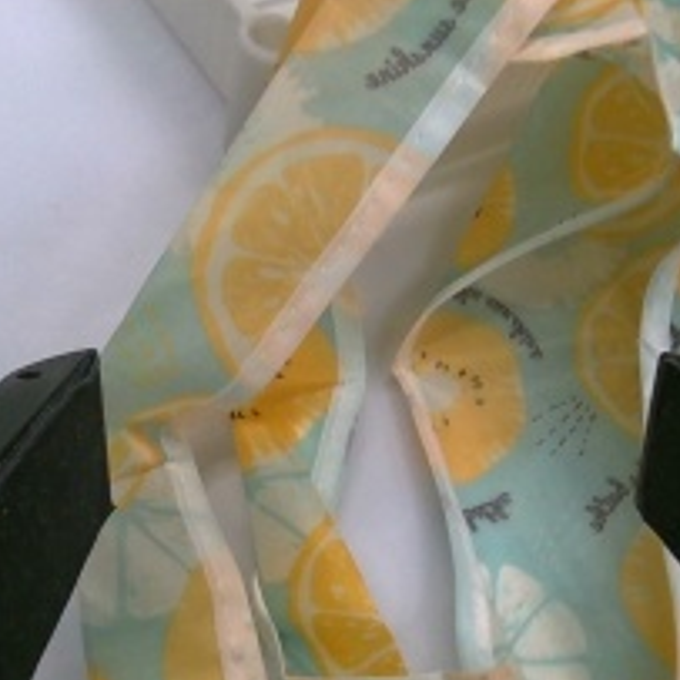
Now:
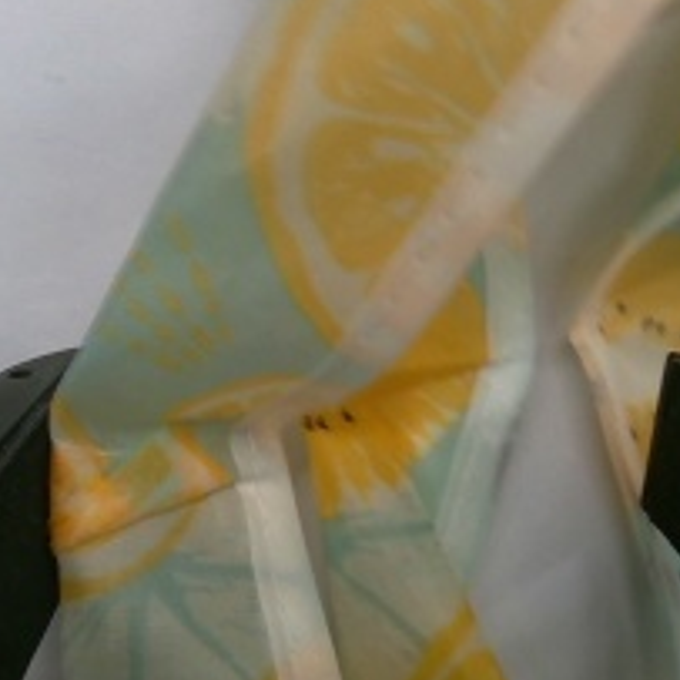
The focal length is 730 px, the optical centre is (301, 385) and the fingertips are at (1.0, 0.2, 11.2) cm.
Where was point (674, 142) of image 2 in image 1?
[450, 256]
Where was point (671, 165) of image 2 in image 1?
[448, 269]
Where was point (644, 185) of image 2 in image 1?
[434, 281]
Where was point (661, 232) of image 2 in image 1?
[440, 308]
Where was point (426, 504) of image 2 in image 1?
[304, 463]
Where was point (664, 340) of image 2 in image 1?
[448, 374]
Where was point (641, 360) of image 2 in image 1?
[437, 384]
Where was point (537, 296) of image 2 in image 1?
[367, 344]
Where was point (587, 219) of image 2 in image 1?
[396, 296]
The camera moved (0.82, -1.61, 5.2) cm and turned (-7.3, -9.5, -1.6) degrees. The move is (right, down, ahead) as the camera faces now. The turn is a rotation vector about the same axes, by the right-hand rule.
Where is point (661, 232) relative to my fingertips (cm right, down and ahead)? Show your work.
Match in image 1: (440, 308)
Lens distortion: small
Without the rotation = (440, 308) rotated by (7.3, 9.5, 1.6) degrees = (579, 212)
Shift in x = 579 - 661 = -82 px
Pixels from centre = 579 - 301 = 278 px
Depth = (focal length · move right - pixels from centre · move ahead) / shift = (730 · 0.82 - 278 · 5.2) / (-82) = (598.6 - 1445.6) / (-82) = -847 / (-82) = 10.3 cm
Right of the camera = (x - centre x) · depth / focal length = (661 - 301) · 10.3 / 730 = 5.1 cm
Down from the camera = (y - centre y) · depth / focal length = (232 - 385) · 10.3 / 730 = -2.2 cm
Offset = (right, down, depth) - fingertips = (5.1, -2.2, 10.3) - (1.0, 0.2, 11.2) = (4.1, -2.4, -0.9) cm
If I closed now, would that point be between the fingertips? no
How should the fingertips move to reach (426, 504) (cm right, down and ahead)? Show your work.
Match in image 1: (304, 463)
Lens distortion: small
Without the rotation = (304, 463) rotated by (7.3, 9.5, 1.6) degrees = (425, 372)
Shift in y = 372 - 504 = -132 px
Pixels from centre = 372 - 385 = -13 px
Depth = (focal length · move down - pixels from centre · move ahead) / shift = (730 · (-1.61) - (-13) · 5.2) / (-132) = (-1175.3 - (-67.6)) / (-132) = -1107.7 / (-132) = 8.4 cm
Right of the camera = (x - centre x) · depth / focal length = (426 - 301) · 8.4 / 730 = 1.4 cm
Down from the camera = (y - centre y) · depth / focal length = (504 - 385) · 8.4 / 730 = 1.4 cm
Offset = (right, down, depth) - fingertips = (1.4, 1.4, 8.4) - (1.0, 0.2, 11.2) = (0.4, 1.2, -2.8) cm
If I closed now, would that point be between the fingertips? maybe
